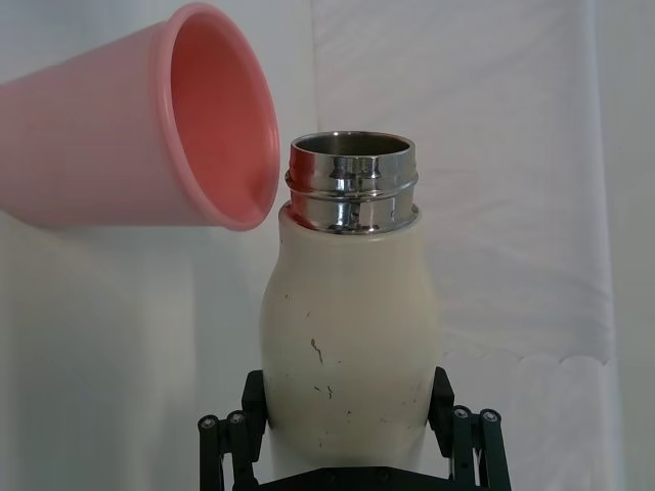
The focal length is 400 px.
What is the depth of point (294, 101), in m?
0.424
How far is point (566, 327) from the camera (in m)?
0.410
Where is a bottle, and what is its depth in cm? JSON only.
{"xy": [349, 327], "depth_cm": 12.1}
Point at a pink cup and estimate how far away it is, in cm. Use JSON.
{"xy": [150, 130], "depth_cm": 10.0}
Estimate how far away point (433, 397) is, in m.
0.151
